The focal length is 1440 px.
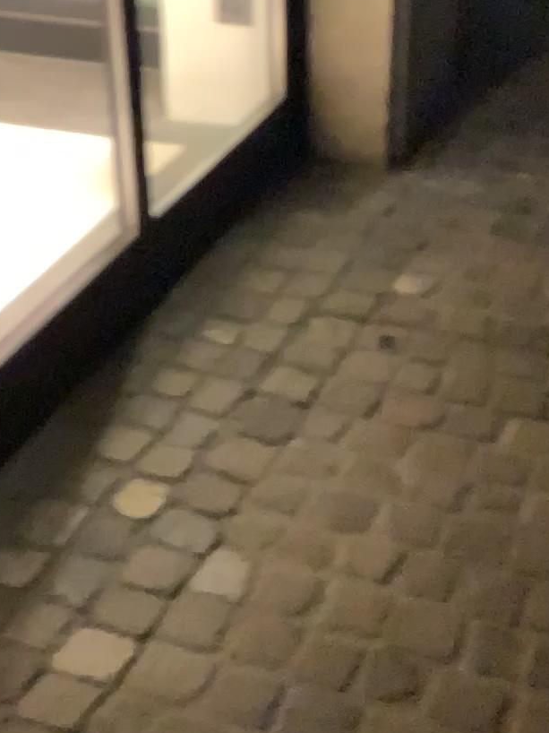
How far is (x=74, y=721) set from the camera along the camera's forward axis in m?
1.77

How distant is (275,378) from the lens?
2.43 m

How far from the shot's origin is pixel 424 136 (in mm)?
3298

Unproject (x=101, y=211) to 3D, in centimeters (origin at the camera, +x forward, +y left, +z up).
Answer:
(252, 31, 27)

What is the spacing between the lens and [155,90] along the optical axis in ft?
9.30

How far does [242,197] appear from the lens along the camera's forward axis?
3.01 m

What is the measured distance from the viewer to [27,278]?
2.54m

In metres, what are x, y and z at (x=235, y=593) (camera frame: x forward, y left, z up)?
(1.98, 0.05, -0.31)

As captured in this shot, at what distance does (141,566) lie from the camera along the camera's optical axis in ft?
6.61

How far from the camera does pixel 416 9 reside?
10.6ft

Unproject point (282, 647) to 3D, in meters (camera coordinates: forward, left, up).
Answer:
(1.89, -0.01, -0.37)

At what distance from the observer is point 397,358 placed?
2.50 m
